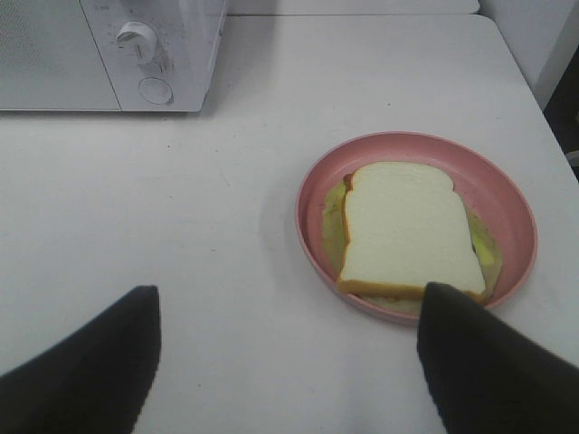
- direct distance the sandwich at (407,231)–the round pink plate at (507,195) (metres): 0.122
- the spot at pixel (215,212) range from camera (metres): 0.443
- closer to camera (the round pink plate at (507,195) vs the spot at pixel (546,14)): round pink plate at (507,195)
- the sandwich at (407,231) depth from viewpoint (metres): 0.366
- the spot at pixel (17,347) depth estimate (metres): 0.360
